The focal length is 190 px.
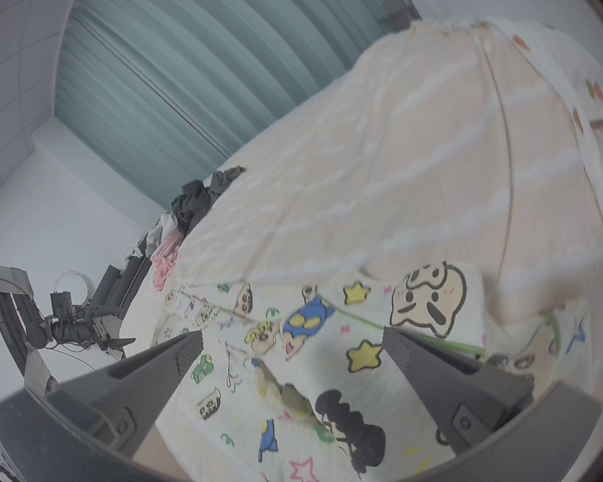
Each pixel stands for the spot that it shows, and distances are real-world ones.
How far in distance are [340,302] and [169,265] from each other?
0.765m

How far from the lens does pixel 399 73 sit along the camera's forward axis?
0.634ft

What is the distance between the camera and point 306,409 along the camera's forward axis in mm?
102

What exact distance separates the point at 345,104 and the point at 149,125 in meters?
2.057

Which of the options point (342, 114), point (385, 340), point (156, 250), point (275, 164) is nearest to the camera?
point (385, 340)

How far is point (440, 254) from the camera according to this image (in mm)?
128

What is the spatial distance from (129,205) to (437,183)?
3.160m

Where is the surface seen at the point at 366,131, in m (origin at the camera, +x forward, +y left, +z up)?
(0.248, -0.096, 0.157)

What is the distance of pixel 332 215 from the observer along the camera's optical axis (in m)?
0.238

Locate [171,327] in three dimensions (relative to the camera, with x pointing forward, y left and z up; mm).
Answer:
(351, 286, -195)

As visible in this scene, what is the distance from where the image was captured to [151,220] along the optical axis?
229.3 cm

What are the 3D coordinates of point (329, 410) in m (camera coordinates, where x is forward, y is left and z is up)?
(0.083, -0.016, -0.091)

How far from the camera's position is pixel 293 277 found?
229 mm

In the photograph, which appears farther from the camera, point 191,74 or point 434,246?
point 191,74

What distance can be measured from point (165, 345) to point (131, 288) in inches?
109.98

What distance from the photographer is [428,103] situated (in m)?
0.156

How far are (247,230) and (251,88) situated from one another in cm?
133.2

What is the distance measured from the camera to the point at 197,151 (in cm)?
160.8

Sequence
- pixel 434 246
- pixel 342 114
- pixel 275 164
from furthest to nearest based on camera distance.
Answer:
1. pixel 275 164
2. pixel 342 114
3. pixel 434 246

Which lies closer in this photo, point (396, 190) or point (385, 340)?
point (385, 340)

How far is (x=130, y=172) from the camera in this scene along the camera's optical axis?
190.7 centimetres

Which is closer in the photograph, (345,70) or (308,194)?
(308,194)

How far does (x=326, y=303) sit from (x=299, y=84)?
1.459 meters
